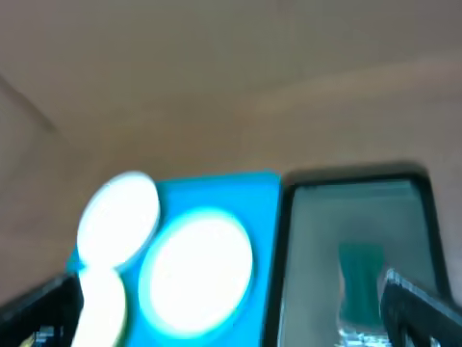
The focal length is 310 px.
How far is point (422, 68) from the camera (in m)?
0.523
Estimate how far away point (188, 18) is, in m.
0.604
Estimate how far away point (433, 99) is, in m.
0.477
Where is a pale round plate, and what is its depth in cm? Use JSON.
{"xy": [118, 222], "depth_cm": 59.9}
